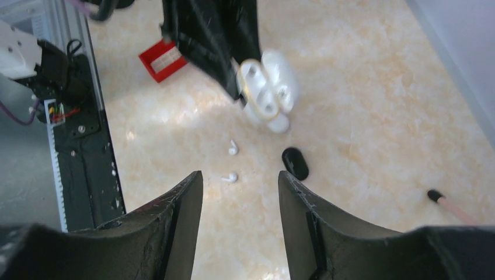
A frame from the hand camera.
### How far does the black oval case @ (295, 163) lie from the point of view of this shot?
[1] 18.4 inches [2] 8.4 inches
[1]

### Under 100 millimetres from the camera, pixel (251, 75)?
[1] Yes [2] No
[2]

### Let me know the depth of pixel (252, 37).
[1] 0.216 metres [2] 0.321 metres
[1]

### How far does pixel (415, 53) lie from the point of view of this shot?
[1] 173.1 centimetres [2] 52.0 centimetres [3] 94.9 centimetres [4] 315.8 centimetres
[2]

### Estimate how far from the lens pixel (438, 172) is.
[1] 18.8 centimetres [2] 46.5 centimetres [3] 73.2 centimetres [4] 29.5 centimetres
[2]

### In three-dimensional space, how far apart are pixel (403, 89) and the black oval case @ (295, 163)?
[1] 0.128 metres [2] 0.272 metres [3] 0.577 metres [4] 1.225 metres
[2]

